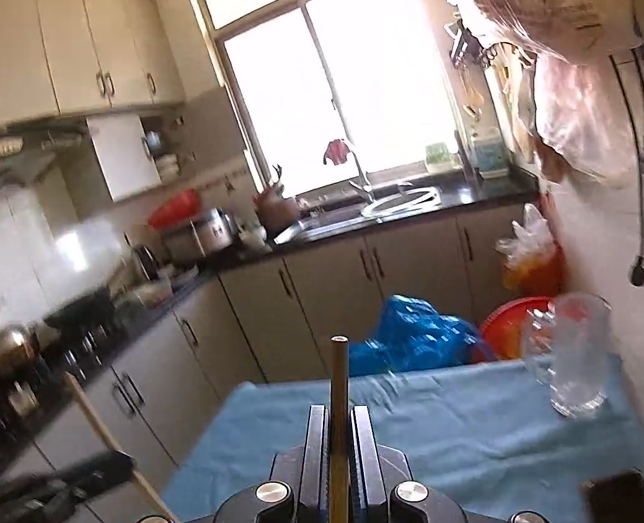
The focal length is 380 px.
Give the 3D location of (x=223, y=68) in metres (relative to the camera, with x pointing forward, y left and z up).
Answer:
(2.016, 0.581, 1.170)

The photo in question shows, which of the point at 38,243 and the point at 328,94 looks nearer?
the point at 38,243

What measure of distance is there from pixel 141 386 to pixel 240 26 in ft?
6.50

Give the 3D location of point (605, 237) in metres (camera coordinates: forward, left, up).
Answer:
(0.674, -0.623, 0.078)

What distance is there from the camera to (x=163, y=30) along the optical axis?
1906mm

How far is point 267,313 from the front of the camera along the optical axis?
176.6cm

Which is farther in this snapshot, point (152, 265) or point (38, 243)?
point (152, 265)

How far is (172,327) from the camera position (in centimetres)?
141.0

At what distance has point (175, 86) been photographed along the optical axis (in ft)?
6.47

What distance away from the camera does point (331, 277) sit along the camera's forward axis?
5.279ft

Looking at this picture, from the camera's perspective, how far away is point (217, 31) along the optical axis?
1.95m

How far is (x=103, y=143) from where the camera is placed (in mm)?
1510

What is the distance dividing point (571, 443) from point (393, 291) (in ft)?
3.92

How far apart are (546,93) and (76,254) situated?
74.99 inches

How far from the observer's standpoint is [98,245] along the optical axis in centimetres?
172.2

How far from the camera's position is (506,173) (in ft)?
5.28

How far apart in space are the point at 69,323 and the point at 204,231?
2.431 feet

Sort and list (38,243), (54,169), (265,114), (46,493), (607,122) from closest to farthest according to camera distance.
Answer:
(46,493), (607,122), (38,243), (54,169), (265,114)

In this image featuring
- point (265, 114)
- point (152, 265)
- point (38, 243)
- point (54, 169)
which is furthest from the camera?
point (265, 114)

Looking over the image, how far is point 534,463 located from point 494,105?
1.59m

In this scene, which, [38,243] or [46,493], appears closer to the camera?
[46,493]

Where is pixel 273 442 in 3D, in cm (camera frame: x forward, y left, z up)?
(55.9, 8.0, -28.9)

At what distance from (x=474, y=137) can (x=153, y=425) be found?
1.81 meters
